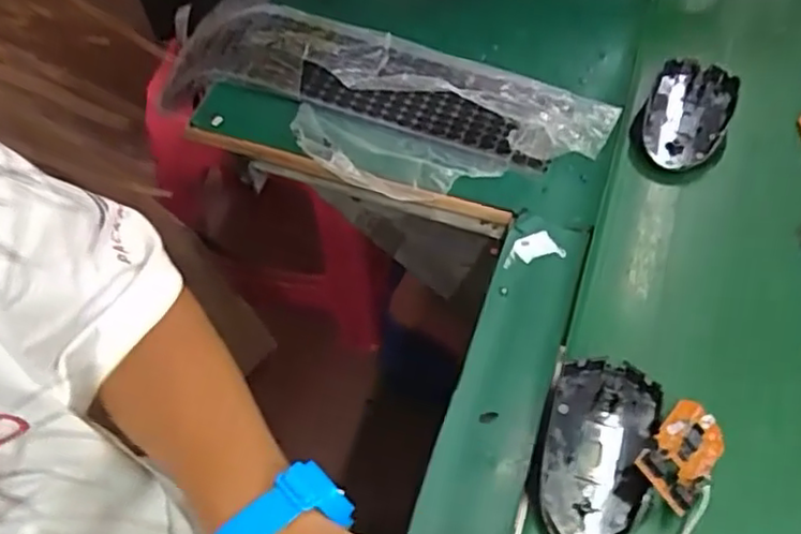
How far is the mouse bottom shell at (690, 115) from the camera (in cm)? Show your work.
Opposite edges: (710, 64), (667, 171)
Physical span ~ 8.6 cm
Span in pixels = sqrt((710 - 667)**2 + (171 - 64)**2) = 115 px
Focal length ~ 690 px
Depth = focal length * physical span / span in pixels = 690 * 8.6 / 115 = 51.6 cm
